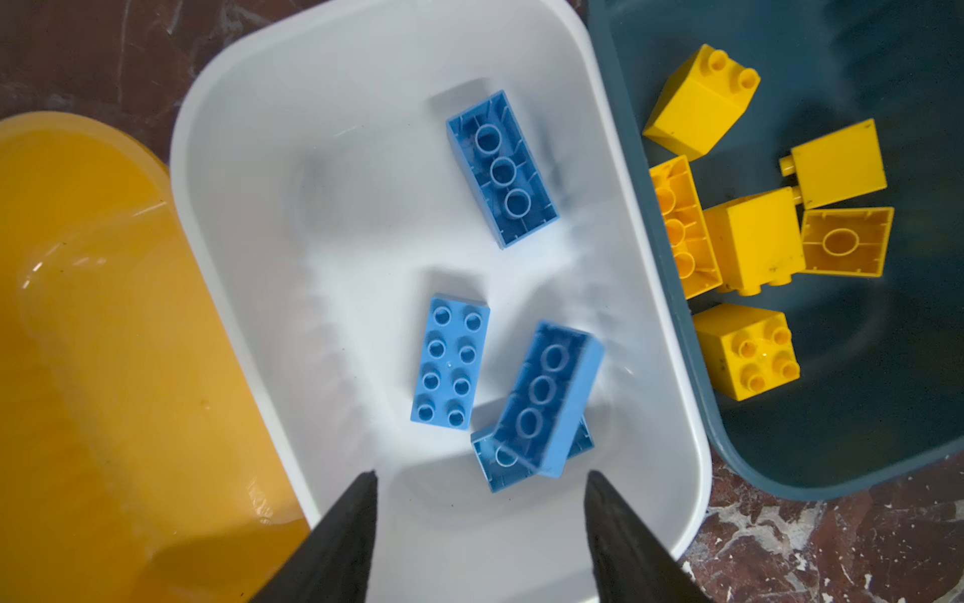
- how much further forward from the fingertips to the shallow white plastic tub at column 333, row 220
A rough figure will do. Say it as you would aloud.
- Twelve centimetres.
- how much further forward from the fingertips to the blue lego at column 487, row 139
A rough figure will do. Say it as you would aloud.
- Twelve centimetres.
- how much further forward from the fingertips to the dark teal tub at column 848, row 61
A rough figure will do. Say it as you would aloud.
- Fifteen centimetres.
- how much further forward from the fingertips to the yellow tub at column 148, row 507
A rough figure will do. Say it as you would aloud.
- Seven centimetres.
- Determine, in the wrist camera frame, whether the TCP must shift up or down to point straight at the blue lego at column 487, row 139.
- Up.
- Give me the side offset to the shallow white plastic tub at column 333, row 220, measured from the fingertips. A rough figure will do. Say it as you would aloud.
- Left eight centimetres.
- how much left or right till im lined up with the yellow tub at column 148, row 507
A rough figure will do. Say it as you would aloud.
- Left twenty centimetres.
